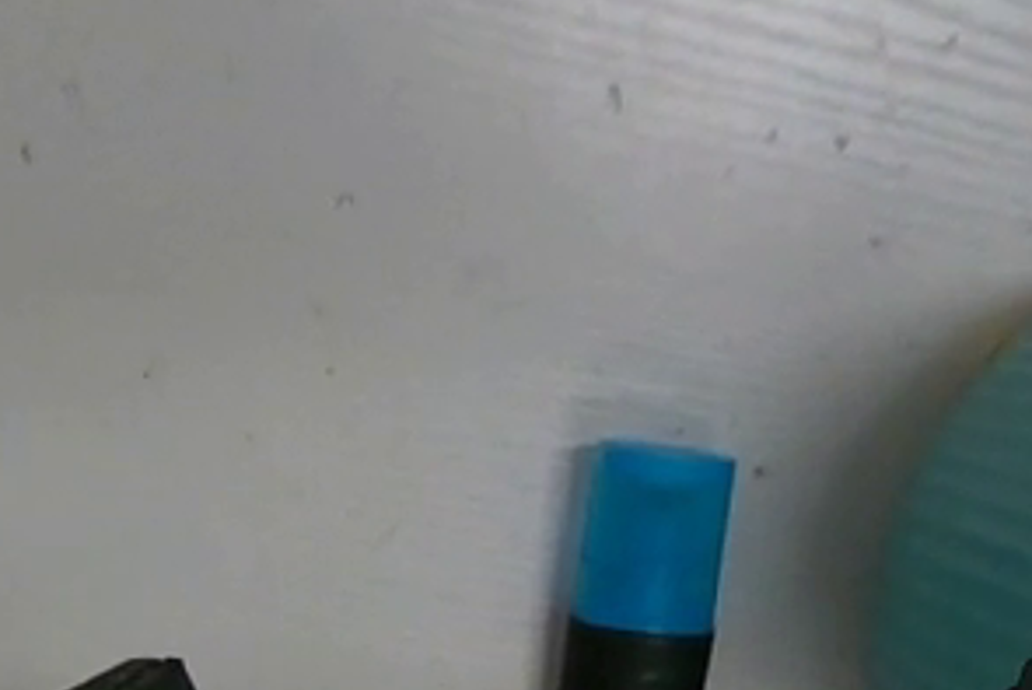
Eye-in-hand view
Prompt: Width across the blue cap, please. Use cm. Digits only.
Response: 2.4

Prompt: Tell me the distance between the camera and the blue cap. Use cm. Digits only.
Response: 24.2

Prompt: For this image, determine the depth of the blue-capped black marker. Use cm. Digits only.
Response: 24.3

